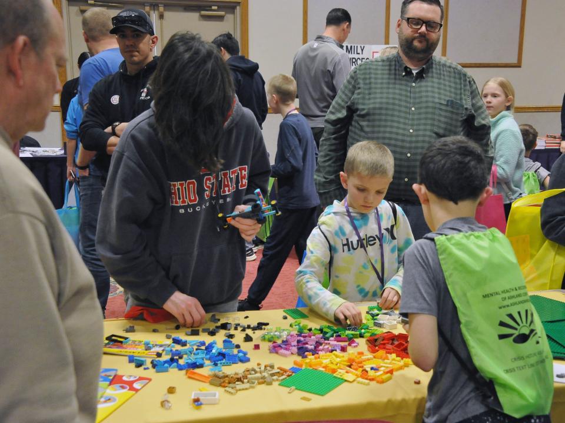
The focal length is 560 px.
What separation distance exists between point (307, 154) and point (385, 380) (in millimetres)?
3212

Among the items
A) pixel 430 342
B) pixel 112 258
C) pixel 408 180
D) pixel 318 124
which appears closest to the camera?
pixel 430 342

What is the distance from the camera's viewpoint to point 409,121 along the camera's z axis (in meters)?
2.94

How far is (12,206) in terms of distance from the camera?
0.76 metres

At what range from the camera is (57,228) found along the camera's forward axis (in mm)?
835

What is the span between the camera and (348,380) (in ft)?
5.21

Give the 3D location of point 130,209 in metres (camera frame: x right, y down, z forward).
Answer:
(-0.51, -0.01, 1.89)

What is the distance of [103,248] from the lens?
194cm

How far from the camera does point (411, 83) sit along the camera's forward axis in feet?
9.79

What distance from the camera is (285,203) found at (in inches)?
177

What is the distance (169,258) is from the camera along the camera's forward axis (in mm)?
2008

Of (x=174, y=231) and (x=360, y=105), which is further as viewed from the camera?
(x=360, y=105)

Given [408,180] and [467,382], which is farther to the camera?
[408,180]

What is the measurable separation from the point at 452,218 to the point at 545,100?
28.8 ft

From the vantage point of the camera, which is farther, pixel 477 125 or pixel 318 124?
pixel 318 124

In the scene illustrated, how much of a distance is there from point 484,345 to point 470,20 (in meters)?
8.32

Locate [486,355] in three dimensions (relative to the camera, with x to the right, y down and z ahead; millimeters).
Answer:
(511, 360, 1411)

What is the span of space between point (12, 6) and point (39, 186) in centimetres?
26

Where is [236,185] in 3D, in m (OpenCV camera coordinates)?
(-0.17, -0.10, 2.12)

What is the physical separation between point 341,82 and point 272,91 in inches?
42.2

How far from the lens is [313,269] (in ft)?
7.32

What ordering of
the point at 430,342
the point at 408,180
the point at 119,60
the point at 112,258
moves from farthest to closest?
1. the point at 119,60
2. the point at 408,180
3. the point at 112,258
4. the point at 430,342

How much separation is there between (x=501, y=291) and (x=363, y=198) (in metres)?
0.94
